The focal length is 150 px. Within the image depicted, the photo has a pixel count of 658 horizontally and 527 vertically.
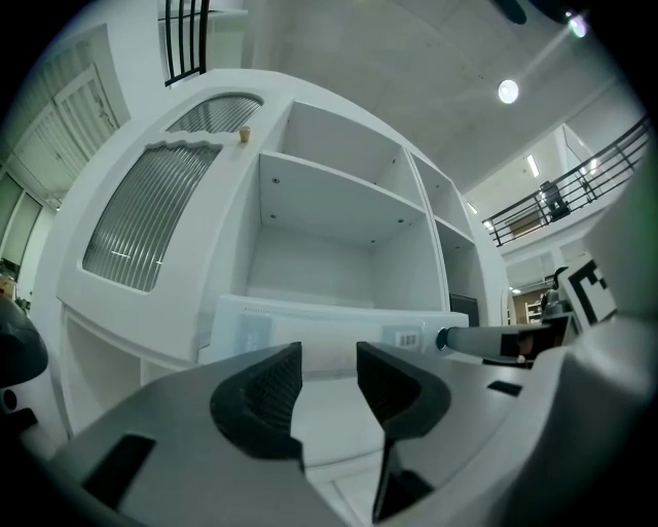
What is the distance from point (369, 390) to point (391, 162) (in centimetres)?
67.5

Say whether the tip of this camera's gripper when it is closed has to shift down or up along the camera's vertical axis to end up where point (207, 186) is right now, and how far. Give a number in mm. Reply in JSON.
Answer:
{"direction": "up", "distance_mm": 159}

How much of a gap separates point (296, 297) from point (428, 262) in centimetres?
34.3

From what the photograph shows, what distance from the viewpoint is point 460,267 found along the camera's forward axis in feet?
1.538

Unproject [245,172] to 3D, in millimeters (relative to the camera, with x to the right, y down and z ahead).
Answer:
(-122, -137, 192)

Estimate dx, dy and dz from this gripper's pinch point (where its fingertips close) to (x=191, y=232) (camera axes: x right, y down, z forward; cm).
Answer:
(-16.7, -9.2, 3.4)

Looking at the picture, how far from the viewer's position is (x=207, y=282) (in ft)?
0.472

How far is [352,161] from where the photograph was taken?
535mm

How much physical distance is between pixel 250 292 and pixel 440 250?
48.3 cm

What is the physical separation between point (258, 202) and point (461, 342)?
427mm

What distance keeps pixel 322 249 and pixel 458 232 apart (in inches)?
16.94

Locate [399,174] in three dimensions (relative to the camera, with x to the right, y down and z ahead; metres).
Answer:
(0.241, -0.309, 0.455)

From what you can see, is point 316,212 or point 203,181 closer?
point 203,181

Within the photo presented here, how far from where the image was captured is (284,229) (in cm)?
45.8

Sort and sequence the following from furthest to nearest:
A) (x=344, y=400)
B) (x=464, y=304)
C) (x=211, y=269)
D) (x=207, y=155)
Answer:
(x=344, y=400)
(x=464, y=304)
(x=207, y=155)
(x=211, y=269)

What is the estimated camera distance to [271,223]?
0.434m

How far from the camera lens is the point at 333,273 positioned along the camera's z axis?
1.561 feet

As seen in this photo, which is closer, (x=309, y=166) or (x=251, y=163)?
(x=251, y=163)

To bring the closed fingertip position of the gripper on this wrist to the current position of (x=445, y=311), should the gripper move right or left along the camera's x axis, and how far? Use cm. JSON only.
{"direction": "right", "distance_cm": 23.1}

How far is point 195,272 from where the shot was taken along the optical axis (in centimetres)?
13.6

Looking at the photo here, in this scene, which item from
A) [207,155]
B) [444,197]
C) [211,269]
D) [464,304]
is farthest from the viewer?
[444,197]

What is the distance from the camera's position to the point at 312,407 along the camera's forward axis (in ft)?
1.119

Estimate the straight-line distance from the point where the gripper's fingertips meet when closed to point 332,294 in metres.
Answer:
0.346

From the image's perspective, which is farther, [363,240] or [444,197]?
[444,197]

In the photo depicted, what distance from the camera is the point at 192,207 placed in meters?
0.151

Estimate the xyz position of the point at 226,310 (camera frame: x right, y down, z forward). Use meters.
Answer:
(-0.075, 0.033, 0.100)

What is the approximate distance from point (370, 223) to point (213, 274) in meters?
0.374
